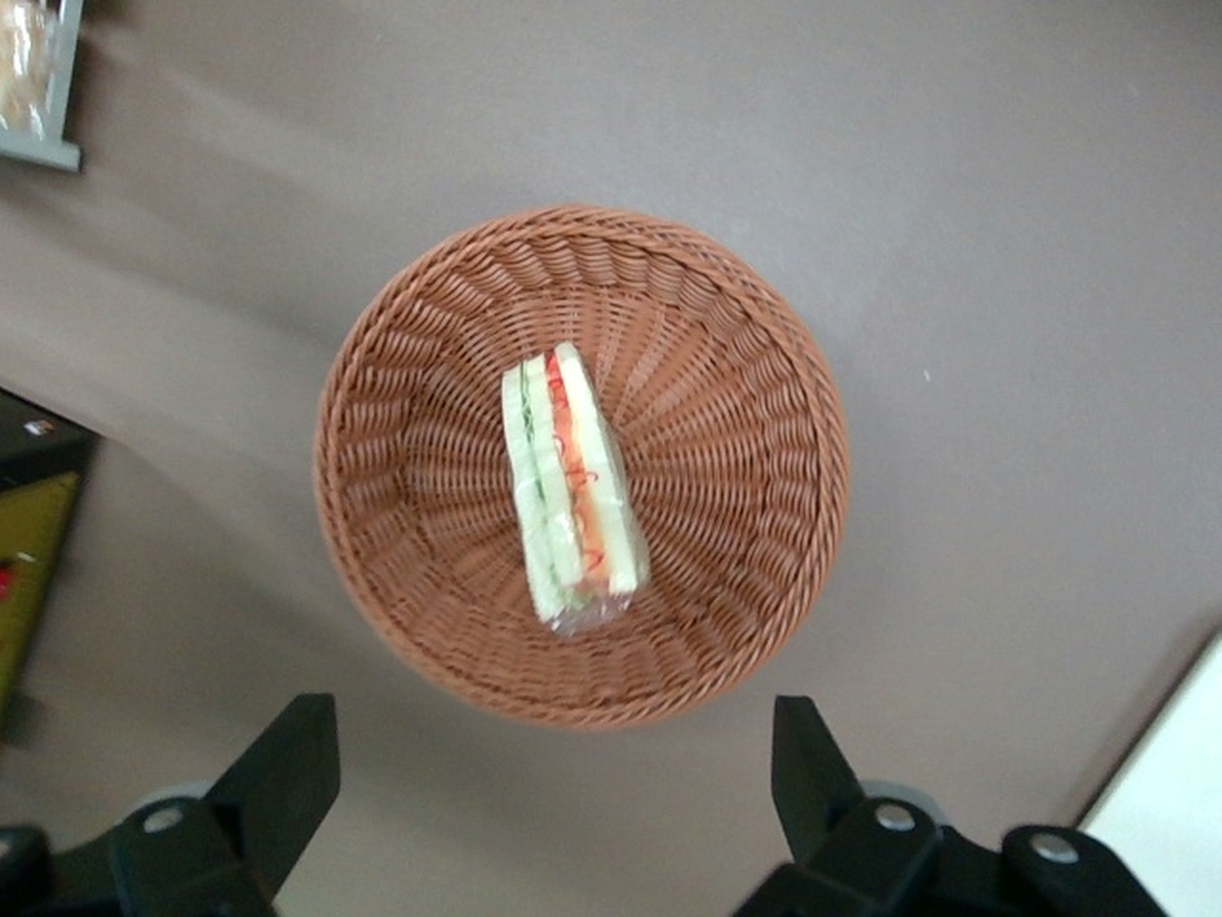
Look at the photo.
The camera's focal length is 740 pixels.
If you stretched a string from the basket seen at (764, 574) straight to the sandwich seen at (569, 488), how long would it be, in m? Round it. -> 0.14
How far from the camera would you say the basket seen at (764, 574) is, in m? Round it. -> 0.43
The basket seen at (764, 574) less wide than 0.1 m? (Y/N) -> N
